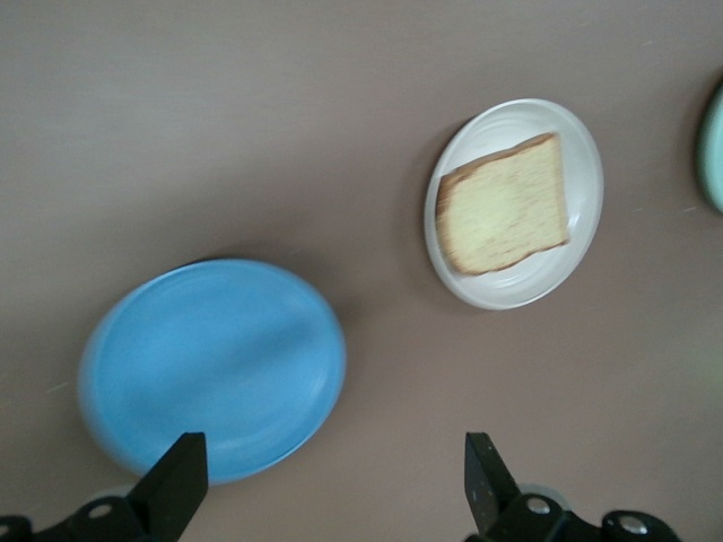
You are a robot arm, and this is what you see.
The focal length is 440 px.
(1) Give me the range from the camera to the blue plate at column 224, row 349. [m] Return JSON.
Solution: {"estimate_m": 0.377}
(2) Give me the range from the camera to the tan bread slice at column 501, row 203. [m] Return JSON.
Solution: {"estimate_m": 0.422}
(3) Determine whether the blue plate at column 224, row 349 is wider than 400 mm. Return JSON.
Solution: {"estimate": false}
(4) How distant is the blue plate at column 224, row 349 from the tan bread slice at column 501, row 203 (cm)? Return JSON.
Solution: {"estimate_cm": 28.9}
